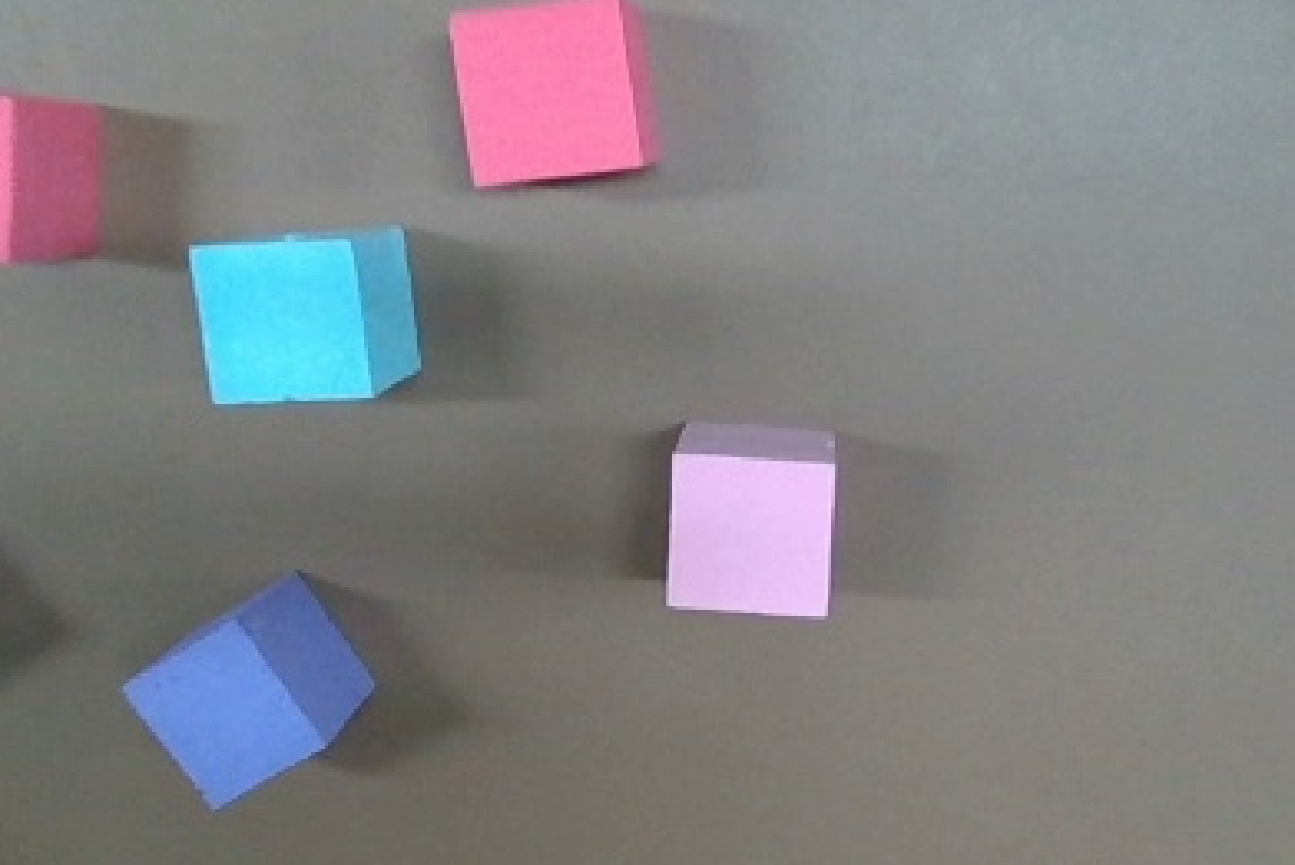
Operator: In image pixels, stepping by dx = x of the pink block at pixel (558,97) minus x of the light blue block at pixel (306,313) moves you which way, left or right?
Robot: right
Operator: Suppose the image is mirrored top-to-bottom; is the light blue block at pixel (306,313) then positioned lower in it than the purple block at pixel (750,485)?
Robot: yes
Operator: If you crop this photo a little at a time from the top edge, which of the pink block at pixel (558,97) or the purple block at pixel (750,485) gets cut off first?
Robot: the pink block
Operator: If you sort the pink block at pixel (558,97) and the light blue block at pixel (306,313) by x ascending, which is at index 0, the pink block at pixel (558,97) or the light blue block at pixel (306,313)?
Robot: the light blue block
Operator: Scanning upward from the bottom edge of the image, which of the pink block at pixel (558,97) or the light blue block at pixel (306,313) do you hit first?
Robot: the light blue block
